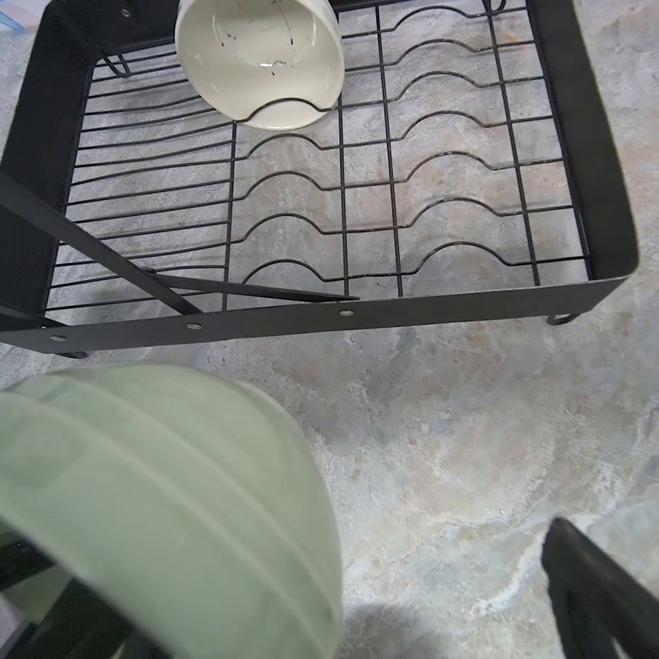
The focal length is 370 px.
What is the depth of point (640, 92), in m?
0.304
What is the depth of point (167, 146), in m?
0.345
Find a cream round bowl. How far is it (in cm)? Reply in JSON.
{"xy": [263, 55], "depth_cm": 29.2}
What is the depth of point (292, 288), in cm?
29.1
